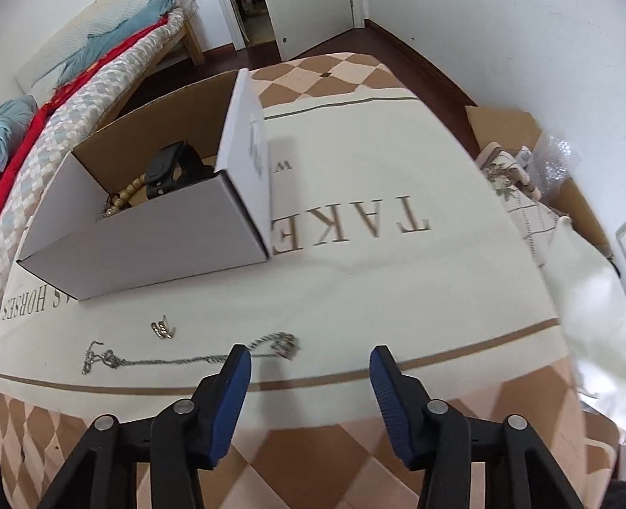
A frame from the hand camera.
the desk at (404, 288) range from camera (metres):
0.14
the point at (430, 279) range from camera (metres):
0.14
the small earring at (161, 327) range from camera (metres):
0.15
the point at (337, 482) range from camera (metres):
0.10
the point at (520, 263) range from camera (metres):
0.14
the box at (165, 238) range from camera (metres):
0.13
